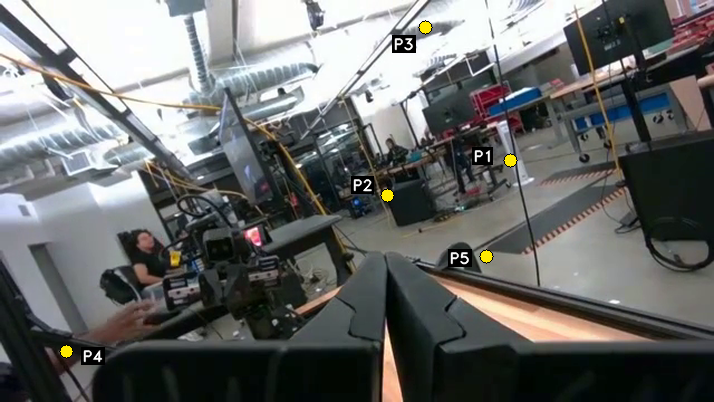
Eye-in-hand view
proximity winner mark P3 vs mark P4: mark P4
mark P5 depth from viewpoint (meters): 2.92
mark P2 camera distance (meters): 4.86
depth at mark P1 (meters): 4.68
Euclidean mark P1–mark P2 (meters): 1.65
